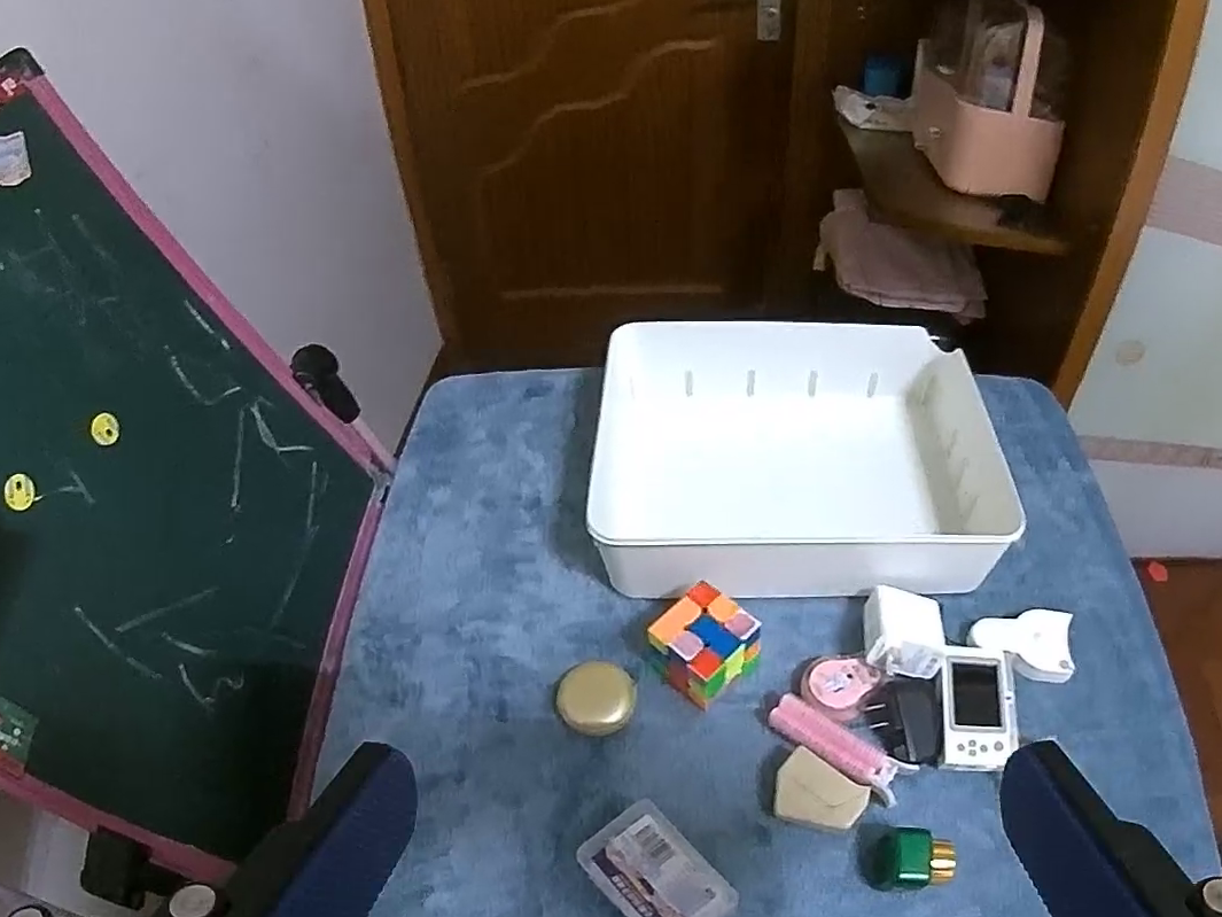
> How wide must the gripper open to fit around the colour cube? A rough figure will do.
roughly 68 mm
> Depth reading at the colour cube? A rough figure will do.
roughly 437 mm
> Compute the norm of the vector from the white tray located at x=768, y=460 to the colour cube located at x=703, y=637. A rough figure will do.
roughly 203 mm
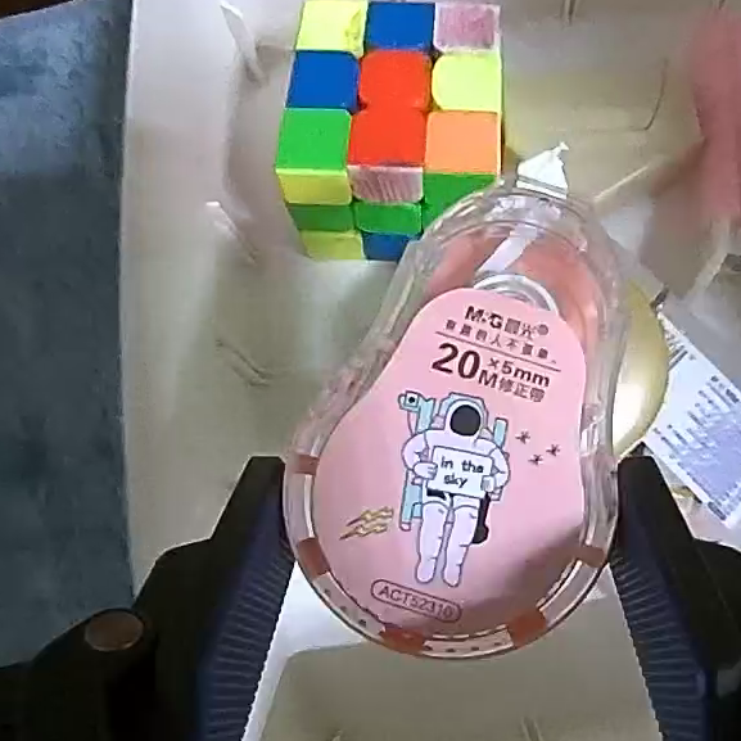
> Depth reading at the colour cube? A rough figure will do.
roughly 181 mm
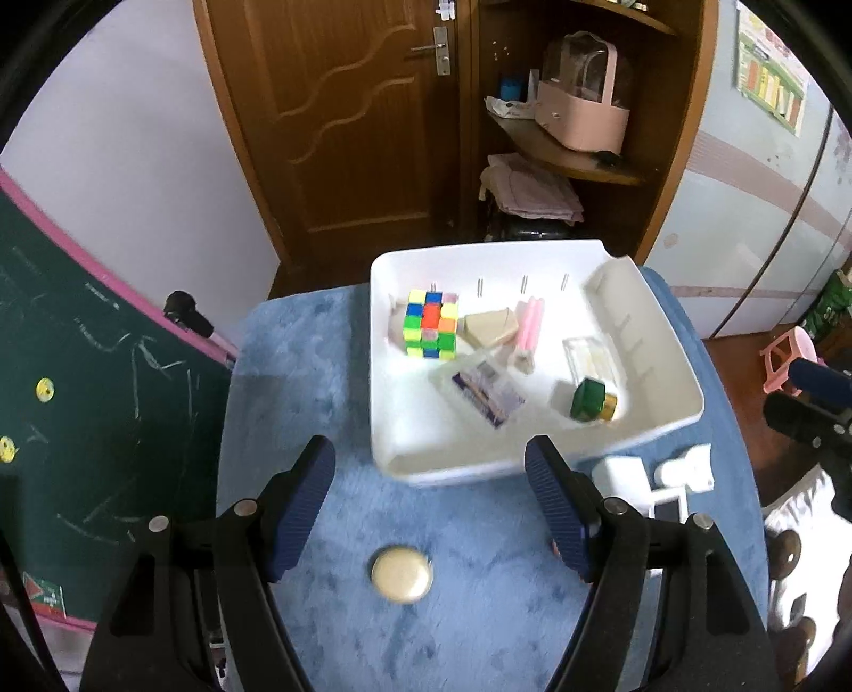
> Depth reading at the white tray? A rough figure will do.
roughly 309 mm
